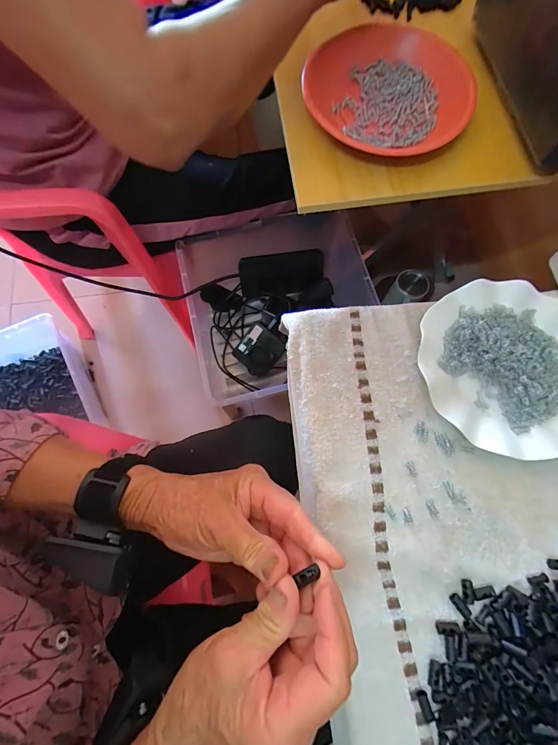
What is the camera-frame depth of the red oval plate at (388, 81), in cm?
40.6
